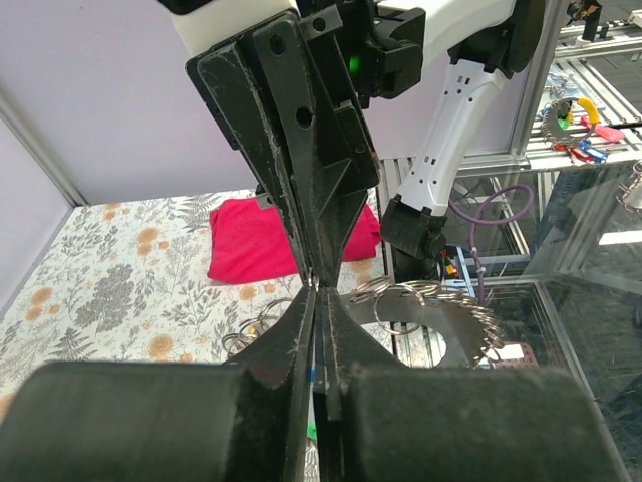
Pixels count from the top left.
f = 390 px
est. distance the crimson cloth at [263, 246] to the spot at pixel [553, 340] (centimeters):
86
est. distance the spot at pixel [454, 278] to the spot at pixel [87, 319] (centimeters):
64
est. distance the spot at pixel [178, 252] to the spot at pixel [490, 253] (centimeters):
95
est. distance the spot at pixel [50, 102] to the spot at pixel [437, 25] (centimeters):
79
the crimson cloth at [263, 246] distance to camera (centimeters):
72
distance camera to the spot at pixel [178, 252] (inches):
30
